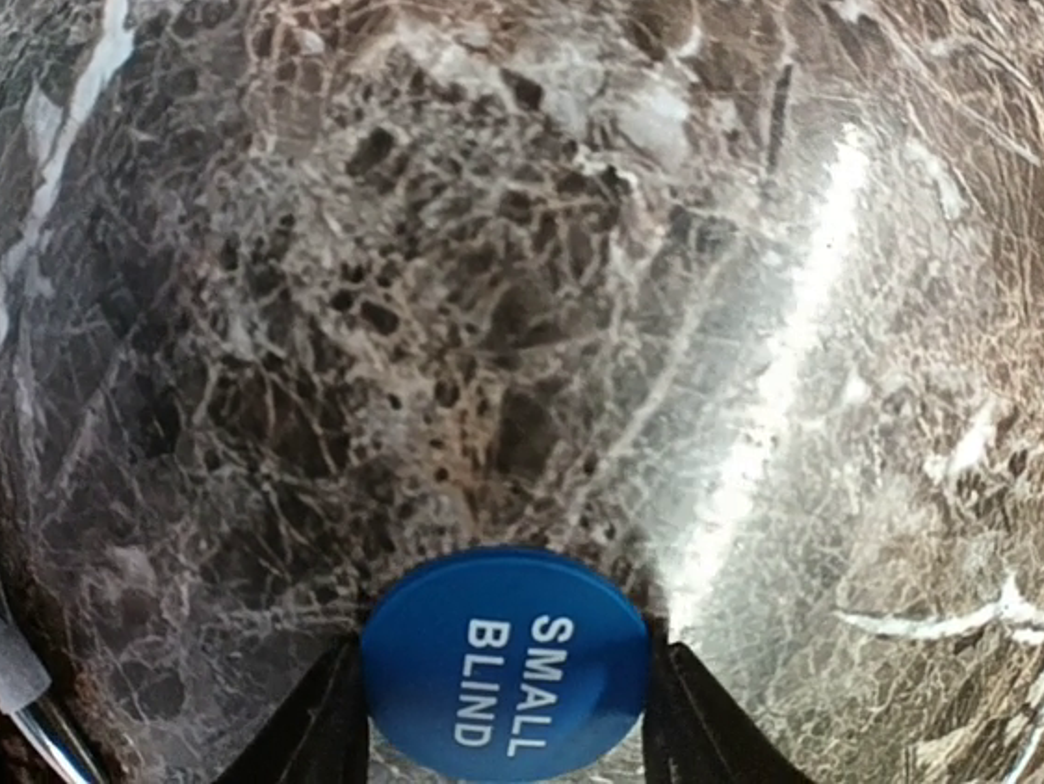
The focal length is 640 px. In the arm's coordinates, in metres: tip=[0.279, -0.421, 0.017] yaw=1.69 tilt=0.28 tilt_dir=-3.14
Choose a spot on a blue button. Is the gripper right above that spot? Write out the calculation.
Blue button: pixel (504, 654)
Going straight down, the gripper lands at: (506, 678)
Error right in the picture ≈ 0.000 m
Error up in the picture ≈ 0.006 m
Picture right, in the arm's axes = (cos(yaw), sin(yaw)) = (cos(1.69), sin(1.69)) = (-0.119, 0.993)
Picture up, in the arm's axes = (-sin(yaw), cos(yaw)) = (-0.993, -0.119)
Move = error right × picture right + error up × picture up = 0.000 × (-0.119, 0.993) + 0.006 × (-0.993, -0.119) = (-0.006, -0.001) m
Target = tip + move = (0.279, -0.421) + (-0.006, -0.001) = (0.273, -0.422) m
Length of the move = √((-0.006)² + (-0.001)²) = 0.006 m
Lined up (within 0.02 m)? 0.006 < 0.02, so yes
